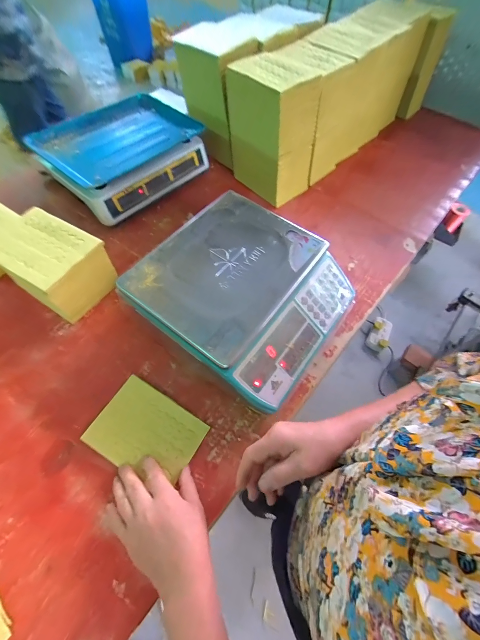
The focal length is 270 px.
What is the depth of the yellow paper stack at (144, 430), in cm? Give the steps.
Edge pixels: (104, 407), (189, 463)
Actual span ≈ 15.6 cm
Apparent span = √((189 - 104)² + (463 - 407)²) = 102 px
Distance = focal length · actual span / apparent span = 270 · 15.6 / 102 = 41.3 cm
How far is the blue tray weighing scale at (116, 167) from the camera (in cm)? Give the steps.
Edge pixels: (67, 189), (190, 116)
Actual span ≈ 34.1 cm
Apparent span = √((190 - 67)² + (189 - 116)²) = 143 px
Distance = focal length · actual span / apparent span = 270 · 34.1 / 143 = 64.4 cm
